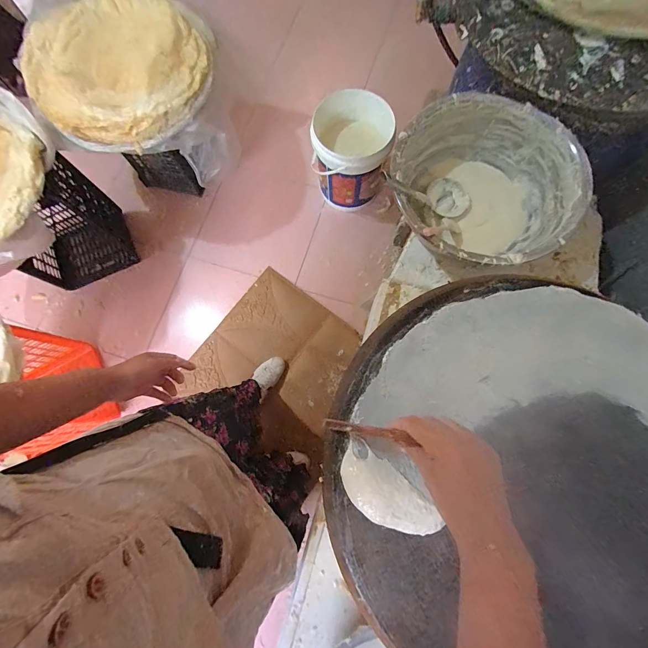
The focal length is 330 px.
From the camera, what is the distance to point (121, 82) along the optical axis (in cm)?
96.4

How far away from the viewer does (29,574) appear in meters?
0.17

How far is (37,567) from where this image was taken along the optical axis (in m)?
0.18

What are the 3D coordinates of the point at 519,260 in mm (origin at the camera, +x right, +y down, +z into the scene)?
(391, -126, 651)

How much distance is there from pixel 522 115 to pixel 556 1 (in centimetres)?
19.2

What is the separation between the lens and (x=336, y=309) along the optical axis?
1358 mm

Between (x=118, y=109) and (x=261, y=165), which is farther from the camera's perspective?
(x=261, y=165)

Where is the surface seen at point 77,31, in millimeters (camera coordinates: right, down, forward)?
(-708, -840, 934)

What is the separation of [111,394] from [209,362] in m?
0.88

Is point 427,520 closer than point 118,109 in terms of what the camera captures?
Yes

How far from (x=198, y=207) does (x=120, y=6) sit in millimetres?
678

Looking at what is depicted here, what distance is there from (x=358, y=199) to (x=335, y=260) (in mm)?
272

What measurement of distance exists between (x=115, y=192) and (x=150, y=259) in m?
0.33

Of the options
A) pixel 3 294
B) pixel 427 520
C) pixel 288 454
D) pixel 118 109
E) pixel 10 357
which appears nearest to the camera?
pixel 427 520

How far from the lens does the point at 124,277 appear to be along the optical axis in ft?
4.67

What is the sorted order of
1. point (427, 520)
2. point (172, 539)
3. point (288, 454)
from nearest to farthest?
point (172, 539) → point (427, 520) → point (288, 454)

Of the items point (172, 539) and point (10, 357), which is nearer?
point (172, 539)

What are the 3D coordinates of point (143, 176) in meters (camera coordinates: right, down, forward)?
(-0.770, -0.629, 1.390)

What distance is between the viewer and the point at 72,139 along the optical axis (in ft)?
3.27

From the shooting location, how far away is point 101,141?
3.204 feet

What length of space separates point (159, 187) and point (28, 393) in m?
1.30

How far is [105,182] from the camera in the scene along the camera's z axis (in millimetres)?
1393

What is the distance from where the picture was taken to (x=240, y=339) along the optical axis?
53.47 inches
